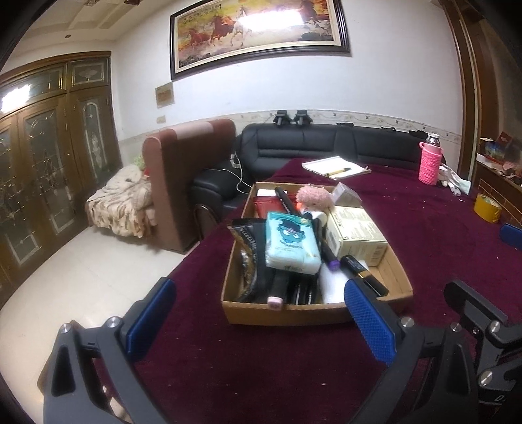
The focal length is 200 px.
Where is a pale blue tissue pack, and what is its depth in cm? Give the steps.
Position in the image: (290, 243)
Edges: (265, 238), (318, 247)
Size in the image = sqrt((318 - 265)^2 + (247 - 238)^2) = 54 px
True size ≈ 5.8 cm
Depth = focal length * true size / size in the image = 200 * 5.8 / 54 = 21.5 cm
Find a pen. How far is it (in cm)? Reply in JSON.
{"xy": [338, 172], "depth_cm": 61.2}
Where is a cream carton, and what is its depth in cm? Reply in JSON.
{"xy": [355, 233], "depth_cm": 24.7}
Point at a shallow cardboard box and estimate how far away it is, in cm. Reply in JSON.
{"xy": [287, 311], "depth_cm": 17.1}
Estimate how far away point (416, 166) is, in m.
1.245
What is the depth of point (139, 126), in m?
2.227
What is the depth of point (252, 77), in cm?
156.4
